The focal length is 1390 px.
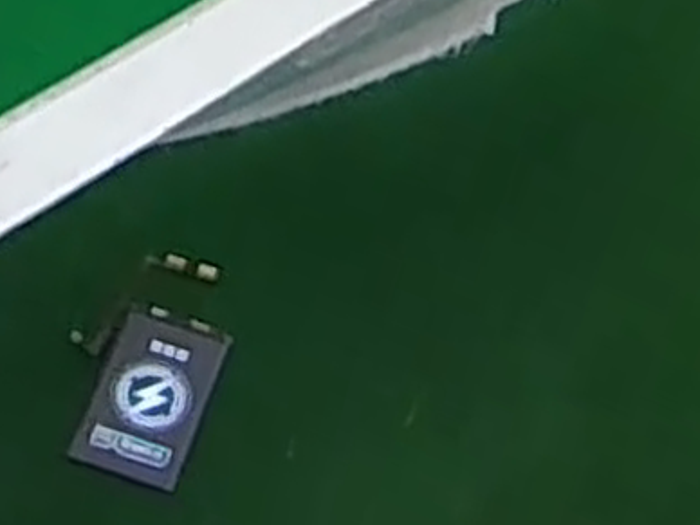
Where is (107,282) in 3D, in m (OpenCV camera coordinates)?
(-0.088, 0.007, 0.499)

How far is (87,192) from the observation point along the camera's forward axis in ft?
1.70

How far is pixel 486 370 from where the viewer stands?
0.51 m

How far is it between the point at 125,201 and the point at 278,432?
0.11 m

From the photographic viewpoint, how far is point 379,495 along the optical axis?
0.47 metres

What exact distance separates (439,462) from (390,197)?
0.11 meters

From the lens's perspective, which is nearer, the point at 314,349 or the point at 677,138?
the point at 314,349

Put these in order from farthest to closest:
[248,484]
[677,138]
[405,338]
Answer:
[677,138] → [405,338] → [248,484]

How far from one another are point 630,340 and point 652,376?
1.5cm

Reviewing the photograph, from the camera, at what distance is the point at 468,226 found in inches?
21.20

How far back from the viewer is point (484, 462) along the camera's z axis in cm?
48.3

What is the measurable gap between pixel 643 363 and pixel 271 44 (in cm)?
19.7

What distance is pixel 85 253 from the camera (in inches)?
19.82

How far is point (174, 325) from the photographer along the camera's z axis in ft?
1.62

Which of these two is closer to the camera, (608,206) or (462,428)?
(462,428)

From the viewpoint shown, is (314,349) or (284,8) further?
(284,8)

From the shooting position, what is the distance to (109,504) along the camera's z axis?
0.45 m

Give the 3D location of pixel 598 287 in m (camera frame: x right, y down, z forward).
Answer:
(0.093, 0.010, 0.529)

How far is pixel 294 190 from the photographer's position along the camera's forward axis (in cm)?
53.8

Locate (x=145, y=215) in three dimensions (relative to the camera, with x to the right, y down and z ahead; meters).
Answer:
(-0.077, -0.018, 0.518)

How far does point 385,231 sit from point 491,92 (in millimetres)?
86

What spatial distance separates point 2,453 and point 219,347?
0.278ft

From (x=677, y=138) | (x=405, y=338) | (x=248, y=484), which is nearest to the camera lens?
(x=248, y=484)
